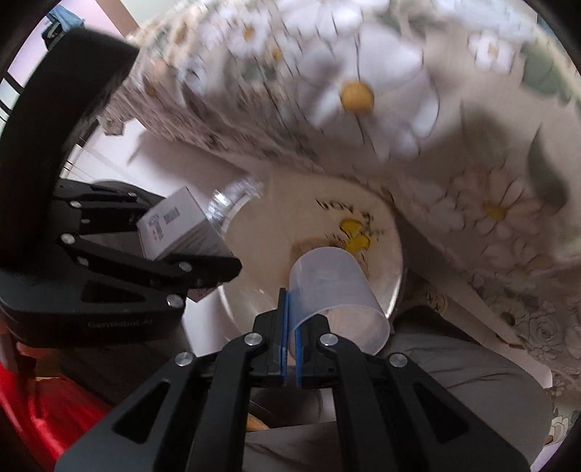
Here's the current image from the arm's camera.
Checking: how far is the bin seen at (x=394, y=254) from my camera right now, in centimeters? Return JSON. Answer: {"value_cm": 24.9}
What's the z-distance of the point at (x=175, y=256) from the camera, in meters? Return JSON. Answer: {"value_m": 0.103}
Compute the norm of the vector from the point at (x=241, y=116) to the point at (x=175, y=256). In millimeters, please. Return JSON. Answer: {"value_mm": 136}
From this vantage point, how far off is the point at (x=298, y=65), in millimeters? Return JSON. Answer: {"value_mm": 97}
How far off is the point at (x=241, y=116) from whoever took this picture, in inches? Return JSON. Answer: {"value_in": 6.7}
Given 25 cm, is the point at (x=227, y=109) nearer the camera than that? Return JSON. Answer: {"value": true}
